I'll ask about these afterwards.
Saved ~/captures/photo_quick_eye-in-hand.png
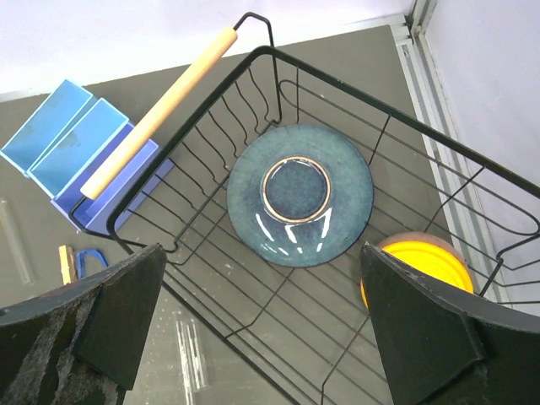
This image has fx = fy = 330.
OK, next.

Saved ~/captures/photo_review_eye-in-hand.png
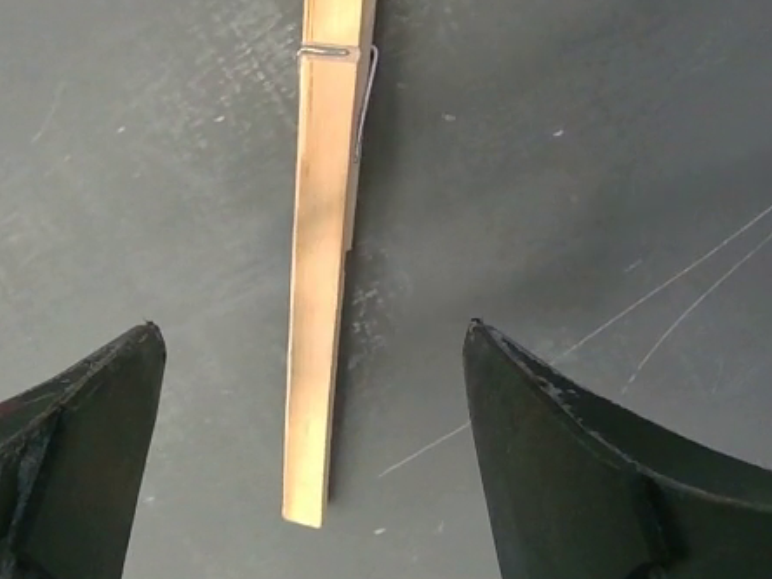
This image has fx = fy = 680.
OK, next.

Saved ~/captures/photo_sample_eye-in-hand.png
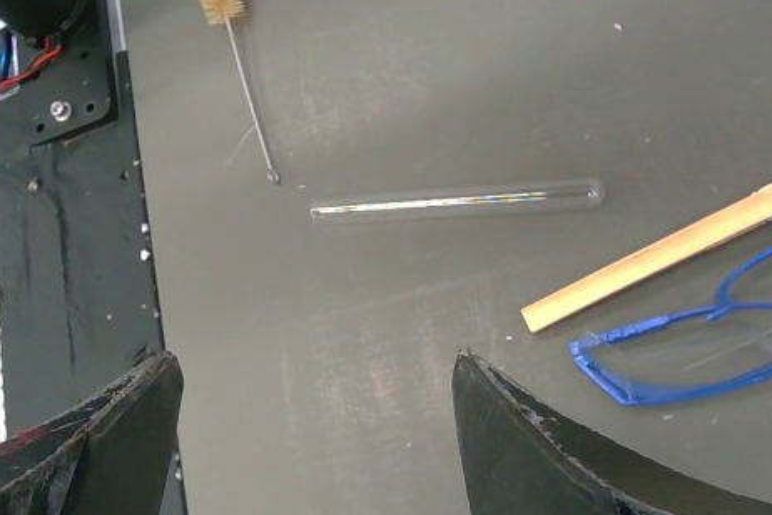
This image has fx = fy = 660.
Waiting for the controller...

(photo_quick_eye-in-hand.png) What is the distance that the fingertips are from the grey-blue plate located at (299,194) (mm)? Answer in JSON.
{"estimate_mm": 311}
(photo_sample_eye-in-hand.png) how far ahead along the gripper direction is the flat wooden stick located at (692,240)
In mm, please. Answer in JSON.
{"estimate_mm": 121}
